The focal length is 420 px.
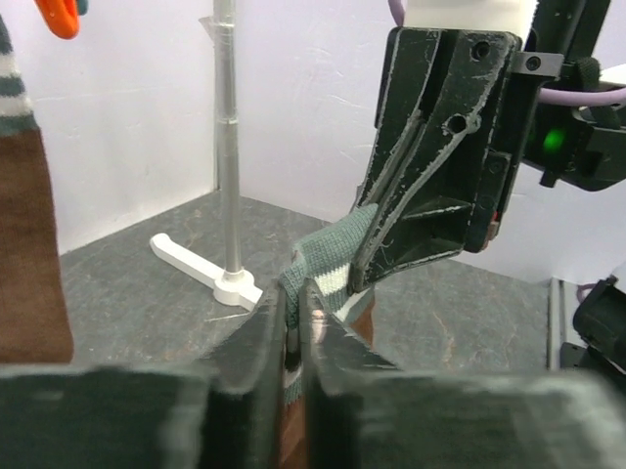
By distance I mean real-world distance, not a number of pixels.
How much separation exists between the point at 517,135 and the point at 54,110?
659 millimetres

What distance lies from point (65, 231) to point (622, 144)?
739 mm

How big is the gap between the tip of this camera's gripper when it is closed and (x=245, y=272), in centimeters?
47.6

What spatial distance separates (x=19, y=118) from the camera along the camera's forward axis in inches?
6.96

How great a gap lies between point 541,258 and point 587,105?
1.892ft

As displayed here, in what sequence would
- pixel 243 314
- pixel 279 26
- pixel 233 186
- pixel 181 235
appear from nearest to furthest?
pixel 233 186 → pixel 243 314 → pixel 181 235 → pixel 279 26

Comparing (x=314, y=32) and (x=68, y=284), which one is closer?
(x=68, y=284)

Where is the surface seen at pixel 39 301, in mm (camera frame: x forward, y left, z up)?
(213, 142, -35)

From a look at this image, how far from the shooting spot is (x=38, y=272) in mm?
212

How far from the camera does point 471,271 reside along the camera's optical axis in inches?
30.11

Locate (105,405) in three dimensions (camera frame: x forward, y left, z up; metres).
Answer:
(0.031, 0.016, -0.013)

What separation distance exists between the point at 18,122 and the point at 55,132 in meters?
0.537

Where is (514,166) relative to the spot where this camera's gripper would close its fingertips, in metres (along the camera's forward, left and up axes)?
(0.055, -0.103, 0.051)

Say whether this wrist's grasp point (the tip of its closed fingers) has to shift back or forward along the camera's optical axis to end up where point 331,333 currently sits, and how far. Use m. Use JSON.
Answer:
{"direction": "back", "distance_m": 0.055}

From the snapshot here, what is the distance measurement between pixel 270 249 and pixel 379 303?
222mm

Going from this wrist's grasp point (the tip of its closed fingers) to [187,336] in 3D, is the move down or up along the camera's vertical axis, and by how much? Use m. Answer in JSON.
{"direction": "down", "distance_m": 0.110}

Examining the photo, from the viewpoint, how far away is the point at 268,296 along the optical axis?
121mm

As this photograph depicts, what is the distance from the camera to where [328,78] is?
2.701ft

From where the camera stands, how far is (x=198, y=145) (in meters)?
0.925

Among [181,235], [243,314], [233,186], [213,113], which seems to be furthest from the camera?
[213,113]

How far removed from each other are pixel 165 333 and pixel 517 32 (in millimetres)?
489

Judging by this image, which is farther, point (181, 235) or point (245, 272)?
point (181, 235)

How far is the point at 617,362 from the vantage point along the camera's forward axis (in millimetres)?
429

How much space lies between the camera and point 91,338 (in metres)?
0.504

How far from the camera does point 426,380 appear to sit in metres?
0.033

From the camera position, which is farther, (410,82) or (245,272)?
(245,272)

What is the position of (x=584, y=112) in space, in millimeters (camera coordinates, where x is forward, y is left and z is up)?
(280, -177, 79)
